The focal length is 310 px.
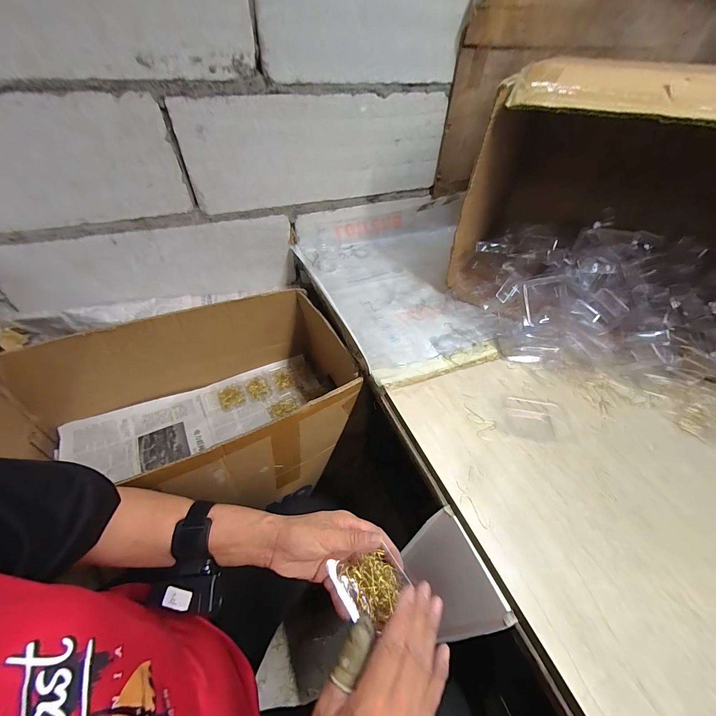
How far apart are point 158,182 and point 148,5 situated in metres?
0.25

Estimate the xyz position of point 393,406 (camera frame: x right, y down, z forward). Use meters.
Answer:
(0.055, 0.076, 0.491)

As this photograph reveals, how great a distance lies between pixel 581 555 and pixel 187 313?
2.444ft

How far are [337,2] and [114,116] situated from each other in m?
0.43

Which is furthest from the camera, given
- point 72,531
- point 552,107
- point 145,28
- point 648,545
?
point 145,28

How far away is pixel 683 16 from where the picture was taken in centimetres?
81.4

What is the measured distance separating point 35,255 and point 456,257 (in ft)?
2.78

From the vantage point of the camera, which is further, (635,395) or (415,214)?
(415,214)

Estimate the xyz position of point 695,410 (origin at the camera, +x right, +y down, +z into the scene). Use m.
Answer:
(0.533, 0.082, 0.497)

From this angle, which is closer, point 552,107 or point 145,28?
point 552,107

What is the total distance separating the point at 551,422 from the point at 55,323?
0.95 m

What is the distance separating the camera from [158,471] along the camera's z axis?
0.41 m

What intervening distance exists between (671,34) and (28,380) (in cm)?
173.4

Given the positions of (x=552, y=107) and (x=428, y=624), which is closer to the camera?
(x=428, y=624)

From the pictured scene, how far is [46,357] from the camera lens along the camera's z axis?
0.56 metres

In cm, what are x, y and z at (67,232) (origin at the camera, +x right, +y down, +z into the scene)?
(-58.0, -25.0, 62.8)

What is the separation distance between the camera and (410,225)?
2.945ft

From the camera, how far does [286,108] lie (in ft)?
2.04

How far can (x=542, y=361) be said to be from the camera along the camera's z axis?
0.57 m

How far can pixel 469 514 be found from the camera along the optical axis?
0.37 meters

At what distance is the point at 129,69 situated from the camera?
1.698 feet

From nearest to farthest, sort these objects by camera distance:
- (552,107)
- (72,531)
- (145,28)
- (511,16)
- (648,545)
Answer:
(72,531) < (648,545) < (552,107) < (145,28) < (511,16)

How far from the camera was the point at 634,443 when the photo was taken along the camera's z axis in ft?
1.49
